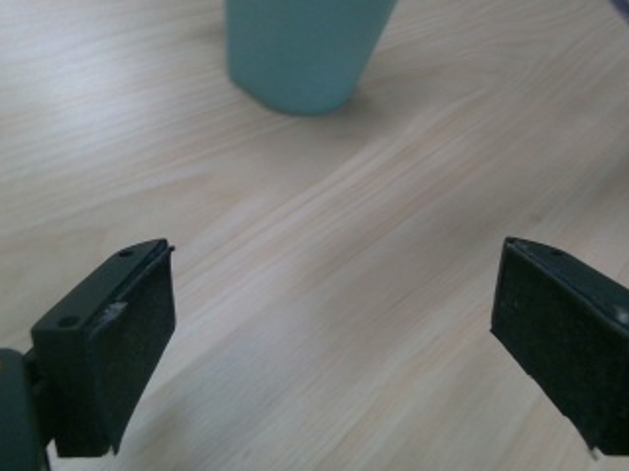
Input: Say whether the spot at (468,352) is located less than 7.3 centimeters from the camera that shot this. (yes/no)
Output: No.
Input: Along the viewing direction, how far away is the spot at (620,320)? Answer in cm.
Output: 6.6 centimeters from the camera.
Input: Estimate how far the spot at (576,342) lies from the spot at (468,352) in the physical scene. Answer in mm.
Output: It comes to 92 millimeters.
